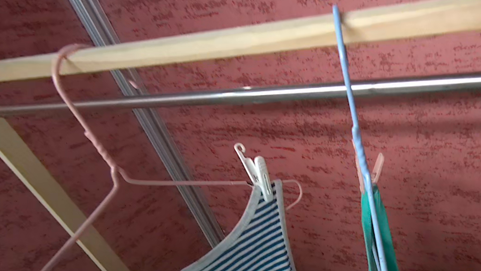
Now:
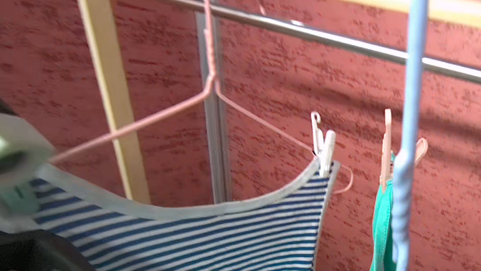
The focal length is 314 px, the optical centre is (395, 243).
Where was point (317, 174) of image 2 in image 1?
[262, 200]
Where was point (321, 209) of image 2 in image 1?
[281, 228]
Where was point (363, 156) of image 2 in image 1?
[314, 153]
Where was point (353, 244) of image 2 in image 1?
[339, 235]
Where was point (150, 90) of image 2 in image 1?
[102, 166]
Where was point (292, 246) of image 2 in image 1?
out of view
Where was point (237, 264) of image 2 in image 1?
out of view
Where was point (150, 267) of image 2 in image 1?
out of view
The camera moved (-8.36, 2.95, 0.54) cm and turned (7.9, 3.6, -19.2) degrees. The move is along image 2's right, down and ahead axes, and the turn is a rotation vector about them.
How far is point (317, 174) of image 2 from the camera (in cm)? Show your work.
In image 1: (262, 200)
Lens distortion: small
With the camera's turn undone = (262, 200) rotated by (-7.9, -3.6, 19.2) degrees = (256, 197)
Parallax in x = 256 - 317 = -61 px
Pixels from centre = 256 - 395 = -139 px
Depth = (focal length * move right - pixels from centre * move ahead) / parallax = (314 * (-8.36) - (-139) * 0.54) / (-61) = (-2625.04 - (-75.06)) / (-61) = -2549.98 / (-61) = 41.8 cm
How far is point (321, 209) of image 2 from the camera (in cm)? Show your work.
In image 1: (281, 228)
Lens distortion: small
With the camera's turn undone = (281, 228) rotated by (-7.9, -3.6, 19.2) degrees = (264, 230)
Parallax in x = 264 - 321 = -57 px
Pixels from centre = 264 - 395 = -131 px
Depth = (focal length * move right - pixels from centre * move ahead) / parallax = (314 * (-8.36) - (-131) * 0.54) / (-57) = (-2625.04 - (-70.74)) / (-57) = -2554.3 / (-57) = 44.8 cm
